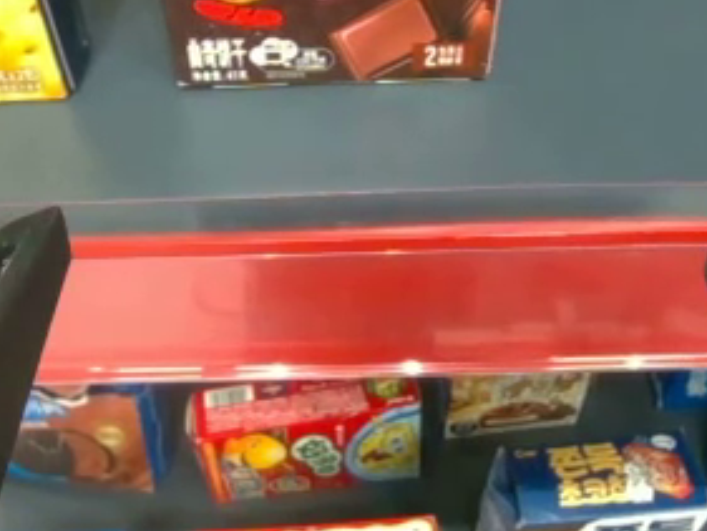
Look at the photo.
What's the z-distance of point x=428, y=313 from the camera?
Roughly 208 millimeters
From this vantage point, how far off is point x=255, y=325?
Roughly 206 millimeters
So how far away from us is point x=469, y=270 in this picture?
Roughly 208 millimeters
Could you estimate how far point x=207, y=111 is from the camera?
Roughly 230 millimeters
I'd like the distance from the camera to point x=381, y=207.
Roughly 210 millimeters
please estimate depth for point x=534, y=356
Roughly 208 millimeters
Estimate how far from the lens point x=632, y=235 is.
Roughly 210 millimeters
